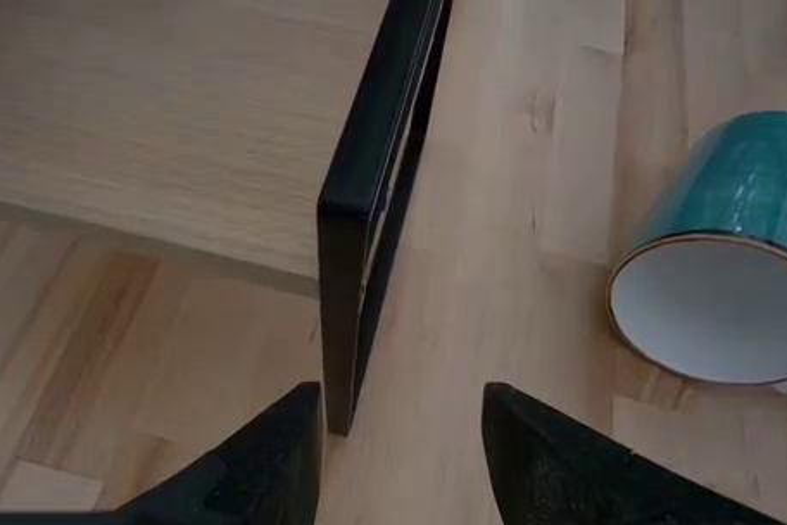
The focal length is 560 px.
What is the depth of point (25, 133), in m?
0.156
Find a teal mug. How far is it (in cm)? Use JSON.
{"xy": [727, 287], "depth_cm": 24.8}
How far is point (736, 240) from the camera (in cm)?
22.6
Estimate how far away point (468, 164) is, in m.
0.352
